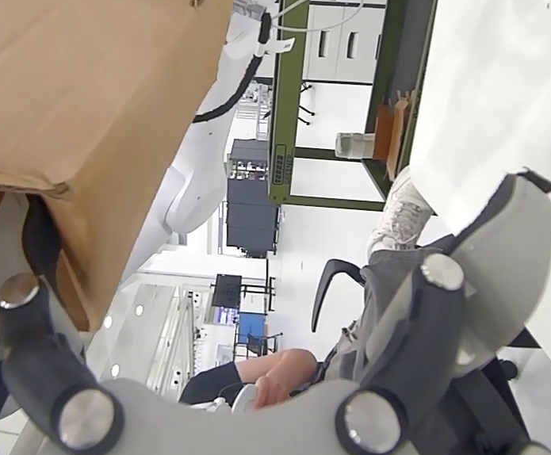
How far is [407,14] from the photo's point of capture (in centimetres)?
93.8

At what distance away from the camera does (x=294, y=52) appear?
72.2cm

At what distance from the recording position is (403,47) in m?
0.980

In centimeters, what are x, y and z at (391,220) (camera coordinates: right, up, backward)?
(22.1, 1.6, -76.5)

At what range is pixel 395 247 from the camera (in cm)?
73.6

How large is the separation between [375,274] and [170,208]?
0.354 meters

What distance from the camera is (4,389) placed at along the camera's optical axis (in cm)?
7.7

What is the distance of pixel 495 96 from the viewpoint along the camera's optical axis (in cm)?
34.9

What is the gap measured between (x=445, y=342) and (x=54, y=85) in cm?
10.6

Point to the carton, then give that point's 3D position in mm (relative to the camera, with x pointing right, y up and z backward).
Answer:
[13, 74], at (-68, 39, -86)

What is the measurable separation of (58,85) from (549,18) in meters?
0.347

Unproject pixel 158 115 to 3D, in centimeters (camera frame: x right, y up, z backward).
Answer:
(-3.8, 3.6, -11.5)

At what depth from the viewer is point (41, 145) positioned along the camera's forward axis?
3.13 inches

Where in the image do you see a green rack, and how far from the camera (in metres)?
[295,63], 0.733 metres

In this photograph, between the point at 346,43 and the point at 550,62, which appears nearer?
the point at 550,62

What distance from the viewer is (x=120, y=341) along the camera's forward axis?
4.640m

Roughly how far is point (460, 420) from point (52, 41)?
139 mm

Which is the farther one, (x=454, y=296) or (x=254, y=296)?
(x=254, y=296)

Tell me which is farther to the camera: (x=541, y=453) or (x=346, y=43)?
(x=346, y=43)
